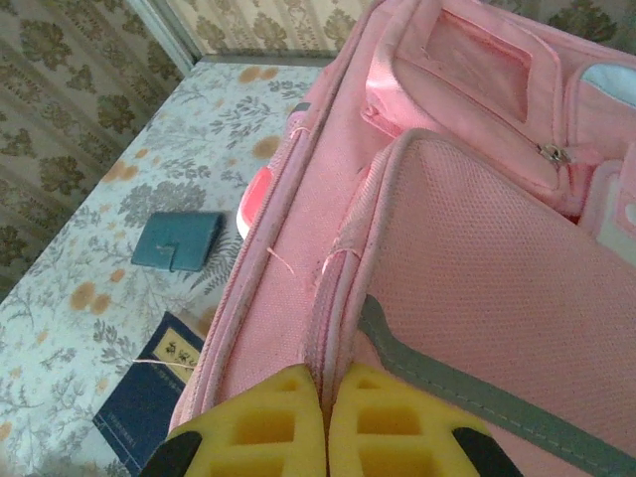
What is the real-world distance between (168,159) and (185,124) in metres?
0.07

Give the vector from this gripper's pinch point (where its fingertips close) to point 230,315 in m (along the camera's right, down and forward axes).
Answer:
(-0.030, -0.011, 0.029)

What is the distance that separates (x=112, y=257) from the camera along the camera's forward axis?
50.9cm

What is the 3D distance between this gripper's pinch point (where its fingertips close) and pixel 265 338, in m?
0.03

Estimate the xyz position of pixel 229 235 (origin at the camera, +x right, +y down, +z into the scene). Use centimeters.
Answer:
(-10.8, -0.4, 45.6)

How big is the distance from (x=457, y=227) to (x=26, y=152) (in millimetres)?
680

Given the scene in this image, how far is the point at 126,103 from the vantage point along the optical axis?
2.270 ft

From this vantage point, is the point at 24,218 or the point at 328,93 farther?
the point at 24,218

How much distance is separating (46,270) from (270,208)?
55.3cm

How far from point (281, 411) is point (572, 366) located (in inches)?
6.04

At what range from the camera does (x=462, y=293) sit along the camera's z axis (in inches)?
5.91

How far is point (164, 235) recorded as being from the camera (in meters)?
0.46

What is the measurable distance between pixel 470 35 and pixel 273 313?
231mm

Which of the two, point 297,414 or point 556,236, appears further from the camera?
point 556,236

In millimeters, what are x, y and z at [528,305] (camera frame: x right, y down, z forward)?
(88, 28, 163)

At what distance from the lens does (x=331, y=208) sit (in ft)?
0.48

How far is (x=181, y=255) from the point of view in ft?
1.45

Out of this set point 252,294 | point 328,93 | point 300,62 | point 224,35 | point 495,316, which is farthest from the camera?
point 224,35

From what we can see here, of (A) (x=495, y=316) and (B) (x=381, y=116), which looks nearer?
(A) (x=495, y=316)

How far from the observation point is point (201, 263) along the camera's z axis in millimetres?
431

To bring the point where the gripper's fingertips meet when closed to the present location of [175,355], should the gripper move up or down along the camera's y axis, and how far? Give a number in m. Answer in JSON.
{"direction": "down", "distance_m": 0.081}

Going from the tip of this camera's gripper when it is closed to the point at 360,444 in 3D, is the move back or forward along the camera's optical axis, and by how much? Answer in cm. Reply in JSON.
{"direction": "back", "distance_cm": 3.4}

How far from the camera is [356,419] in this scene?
0.07m

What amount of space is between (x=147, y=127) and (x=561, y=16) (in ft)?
1.95

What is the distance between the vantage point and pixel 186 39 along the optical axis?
717mm

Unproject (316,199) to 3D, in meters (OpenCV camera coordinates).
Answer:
(-0.002, -0.015, 0.150)

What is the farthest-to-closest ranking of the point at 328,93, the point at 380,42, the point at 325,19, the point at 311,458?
the point at 325,19 → the point at 380,42 → the point at 328,93 → the point at 311,458
